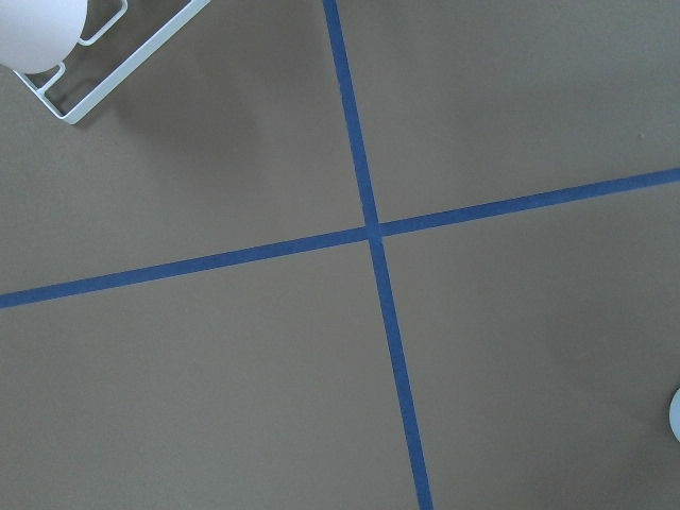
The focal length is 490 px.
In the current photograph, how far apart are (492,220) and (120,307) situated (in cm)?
27.9

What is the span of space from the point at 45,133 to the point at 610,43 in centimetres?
42.4

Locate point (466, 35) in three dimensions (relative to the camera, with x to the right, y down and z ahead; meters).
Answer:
(0.093, -0.164, 0.365)

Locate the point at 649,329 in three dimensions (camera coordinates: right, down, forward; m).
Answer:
(0.225, 0.052, 0.358)

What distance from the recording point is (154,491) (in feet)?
1.173

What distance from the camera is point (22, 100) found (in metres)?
0.366

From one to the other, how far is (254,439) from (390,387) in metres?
0.106

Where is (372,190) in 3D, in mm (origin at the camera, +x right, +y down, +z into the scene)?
(23, -49, 362)

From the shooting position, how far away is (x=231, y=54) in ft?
1.200

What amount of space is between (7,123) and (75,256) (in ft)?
0.368

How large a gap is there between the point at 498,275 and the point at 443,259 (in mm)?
42

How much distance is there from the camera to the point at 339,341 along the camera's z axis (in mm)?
360

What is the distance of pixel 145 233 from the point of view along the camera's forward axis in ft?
1.190

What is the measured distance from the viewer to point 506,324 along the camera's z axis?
359mm

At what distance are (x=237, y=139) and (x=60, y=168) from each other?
0.133 meters

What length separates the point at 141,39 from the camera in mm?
362

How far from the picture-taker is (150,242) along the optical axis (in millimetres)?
362

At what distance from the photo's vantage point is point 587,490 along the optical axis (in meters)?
0.355
